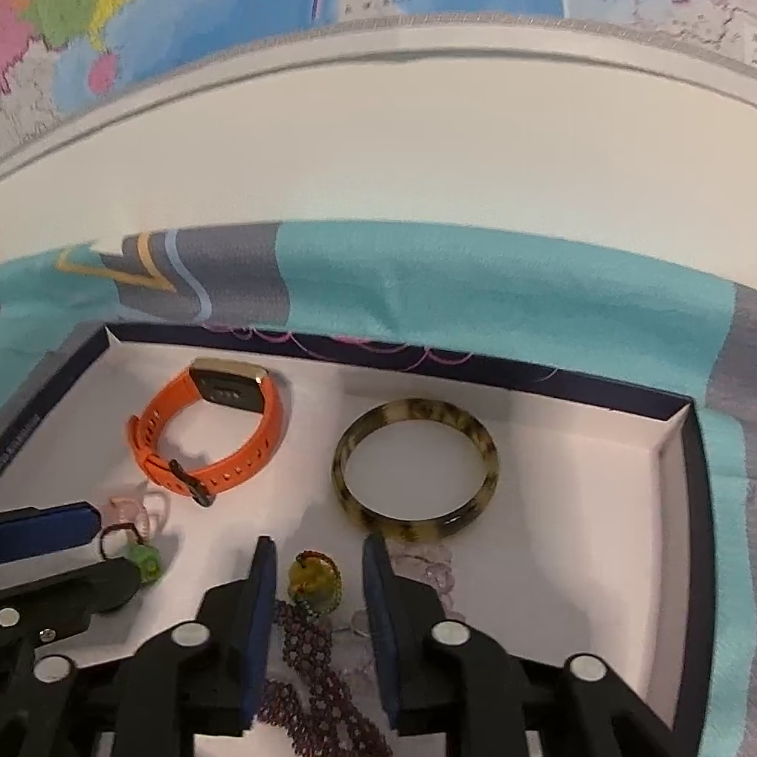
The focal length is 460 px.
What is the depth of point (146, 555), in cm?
15.5
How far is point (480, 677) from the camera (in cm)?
6.5
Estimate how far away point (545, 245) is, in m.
0.190
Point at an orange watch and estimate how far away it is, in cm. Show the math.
Position in the image: (233, 384)
Edge pixels: (150, 479), (271, 378)
Size in the image = √((271 - 150)² + (479 - 378)²) = 158 px
Physical size ≈ 6.5 cm
Depth = focal length · physical size / size in the image = 460 · 6.5 / 158 = 18.9 cm
